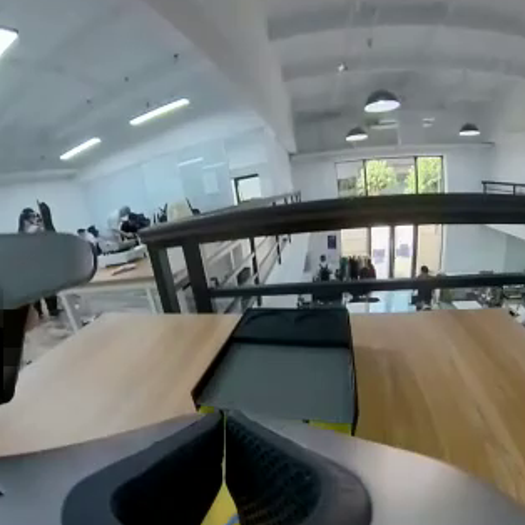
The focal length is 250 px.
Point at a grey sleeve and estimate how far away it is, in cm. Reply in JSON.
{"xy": [291, 377], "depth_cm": 32.8}
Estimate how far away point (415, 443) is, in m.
0.24
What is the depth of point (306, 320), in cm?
43.3
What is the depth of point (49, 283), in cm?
8.8
